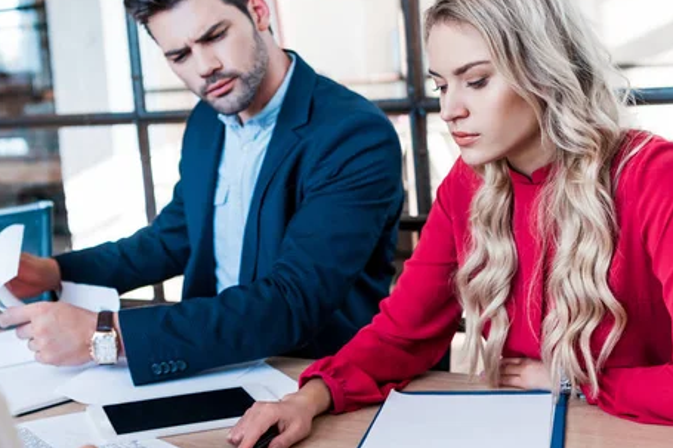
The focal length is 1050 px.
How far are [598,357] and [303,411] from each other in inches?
18.3

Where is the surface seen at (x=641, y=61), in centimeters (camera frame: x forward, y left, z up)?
(251, -72, 39)

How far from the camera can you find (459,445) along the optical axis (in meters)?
1.39

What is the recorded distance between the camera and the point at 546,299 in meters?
1.69

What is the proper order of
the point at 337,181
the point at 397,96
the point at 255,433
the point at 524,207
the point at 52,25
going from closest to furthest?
the point at 255,433
the point at 524,207
the point at 337,181
the point at 397,96
the point at 52,25

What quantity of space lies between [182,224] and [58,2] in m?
1.22

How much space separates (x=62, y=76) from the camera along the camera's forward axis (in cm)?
346

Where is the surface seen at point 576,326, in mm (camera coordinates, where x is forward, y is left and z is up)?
(1600, -362, -154)

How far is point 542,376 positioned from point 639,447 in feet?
0.85

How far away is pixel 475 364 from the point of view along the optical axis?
1739 millimetres

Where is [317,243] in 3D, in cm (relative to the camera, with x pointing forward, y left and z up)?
(202, 4, -4)

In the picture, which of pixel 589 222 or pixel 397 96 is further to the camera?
pixel 397 96

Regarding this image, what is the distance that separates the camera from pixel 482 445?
138 centimetres

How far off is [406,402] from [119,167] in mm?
2008

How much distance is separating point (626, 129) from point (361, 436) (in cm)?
65

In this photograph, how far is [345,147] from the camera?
2.14 metres

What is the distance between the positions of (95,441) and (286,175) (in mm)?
822

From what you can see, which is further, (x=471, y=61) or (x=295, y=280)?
(x=295, y=280)

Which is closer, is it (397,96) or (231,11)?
(231,11)

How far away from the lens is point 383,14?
2.84 m

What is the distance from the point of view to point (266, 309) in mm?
1879

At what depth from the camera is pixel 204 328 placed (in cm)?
181

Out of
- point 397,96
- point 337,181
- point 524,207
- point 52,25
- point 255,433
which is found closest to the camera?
point 255,433
